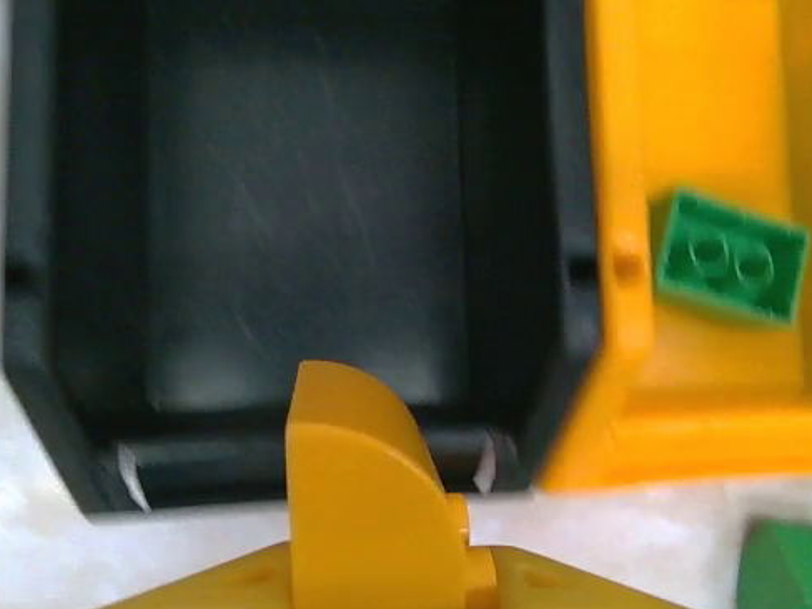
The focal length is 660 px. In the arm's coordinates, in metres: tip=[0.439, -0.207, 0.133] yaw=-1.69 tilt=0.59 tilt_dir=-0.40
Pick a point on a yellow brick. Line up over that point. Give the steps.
Yellow brick: pixel (363, 485)
Spot straight below the gripper: (398, 577)
Gap right in the image ~ -0.009 m
Gap up in the image ~ 0.016 m
Image right, in the arm's axes = (cos(yaw), sin(yaw)) = (cos(-1.69), sin(-1.69)) = (-0.119, -0.993)
Image up, in the arm's axes = (-sin(yaw), cos(yaw)) = (0.993, -0.119)
Move = gap right * image right + gap up * image up = -0.009 * (-0.119, -0.993) + 0.016 * (0.993, -0.119) = (0.017, 0.007) m
Goal = tip + move = (0.439, -0.207) + (0.017, 0.007) = (0.456, -0.200) m
Distance to move = sqrt(0.017**2 + 0.007**2) = 0.018 m
Lined up before moving (within 0.02 m)? 0.018 < 0.02, so yes
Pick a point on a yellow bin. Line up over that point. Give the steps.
Yellow bin: pixel (613, 133)
Spot straight below the gripper: (398, 577)
Gap right in the image ~ 0.052 m
Gap up in the image ~ 0.083 m
Image right, in the arm's axes = (cos(yaw), sin(yaw)) = (cos(-1.69), sin(-1.69)) = (-0.119, -0.993)
Image up, in the arm's axes = (-sin(yaw), cos(yaw)) = (0.993, -0.119)
Move = gap right * image right + gap up * image up = 0.052 * (-0.119, -0.993) + 0.083 * (0.993, -0.119) = (0.076, -0.062) m
Goal = tip + move = (0.439, -0.207) + (0.076, -0.062) = (0.515, -0.269) m
Distance to move = sqrt(0.076**2 + (-0.062)**2) = 0.098 m
Lined up before moving (within 0.02 m)? 0.098 >= 0.02, so no
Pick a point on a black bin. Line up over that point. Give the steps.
Black bin: pixel (40, 267)
Spot straight below the gripper: (398, 577)
Gap right in the image ~ -0.063 m
Gap up in the image ~ 0.050 m
Image right, in the arm's axes = (cos(yaw), sin(yaw)) = (cos(-1.69), sin(-1.69)) = (-0.119, -0.993)
Image up, in the arm's axes = (-sin(yaw), cos(yaw)) = (0.993, -0.119)
Move = gap right * image right + gap up * image up = -0.063 * (-0.119, -0.993) + 0.050 * (0.993, -0.119) = (0.057, 0.057) m
Goal = tip + move = (0.439, -0.207) + (0.057, 0.057) = (0.496, -0.150) m
Distance to move = sqrt(0.057**2 + 0.057**2) = 0.081 m
Lined up before moving (within 0.02 m)? 0.081 >= 0.02, so no
